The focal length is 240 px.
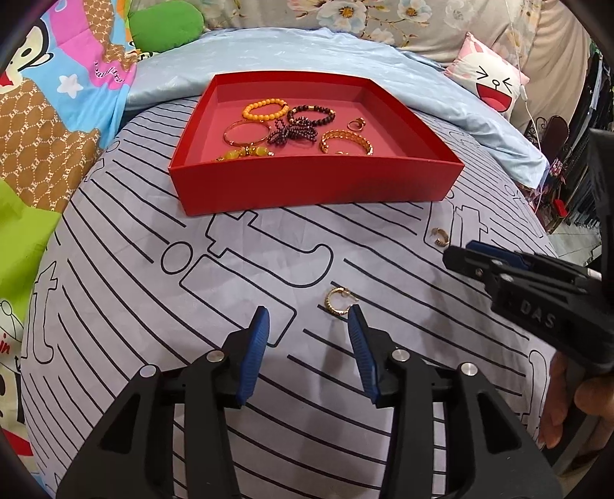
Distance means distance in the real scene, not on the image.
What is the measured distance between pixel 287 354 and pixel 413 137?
0.842 ft

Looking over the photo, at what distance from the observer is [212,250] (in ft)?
0.51

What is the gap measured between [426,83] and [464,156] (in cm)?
36.2

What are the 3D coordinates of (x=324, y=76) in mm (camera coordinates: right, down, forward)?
(26, -259, 286)

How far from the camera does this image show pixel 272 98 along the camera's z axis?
28.9 centimetres

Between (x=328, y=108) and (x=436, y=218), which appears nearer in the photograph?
(x=436, y=218)

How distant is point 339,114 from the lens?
29.1 cm

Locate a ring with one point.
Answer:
[356, 124]

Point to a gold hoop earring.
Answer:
(338, 301)

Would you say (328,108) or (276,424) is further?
(328,108)

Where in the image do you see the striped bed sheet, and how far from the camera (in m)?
(230, 276), 0.146 m

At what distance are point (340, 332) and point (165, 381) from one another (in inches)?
3.97

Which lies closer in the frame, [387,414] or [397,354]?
[397,354]

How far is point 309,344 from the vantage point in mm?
129

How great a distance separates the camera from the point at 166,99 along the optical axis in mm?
285

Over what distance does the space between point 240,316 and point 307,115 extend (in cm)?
26.5

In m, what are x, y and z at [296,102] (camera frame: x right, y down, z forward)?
(-0.016, -0.217, 0.300)

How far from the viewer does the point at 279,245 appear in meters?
0.16

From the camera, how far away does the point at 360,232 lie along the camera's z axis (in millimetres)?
177

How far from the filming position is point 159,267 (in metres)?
0.14
